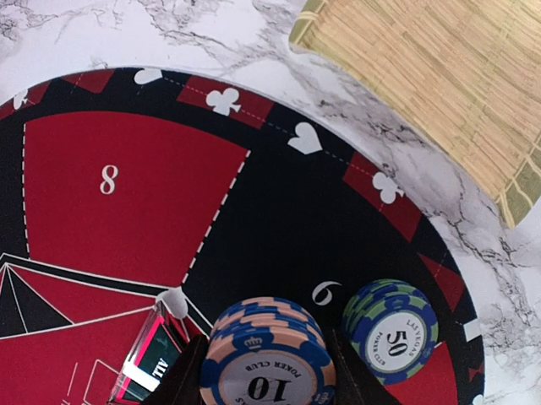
Operator: Say the depth of the wicker basket at (x=439, y=84). In cm, please. Leave out the unit.
Robot: 11
Operator: Find the depth of pixel (x=133, y=185). In cm, please. Leave out the unit.
Robot: 12
Operator: Tell me how far into the scene the round mat at (x=279, y=211) sits, measured from the camera. In cm, please. Leave out the unit.
Robot: 12
Operator: Say the depth of the marble table at (x=76, y=34). In cm, please. Leave out the unit.
Robot: 13
Operator: Check whether pixel (x=489, y=156) lies at a greater depth than pixel (x=512, y=250). True or false?
Robot: false
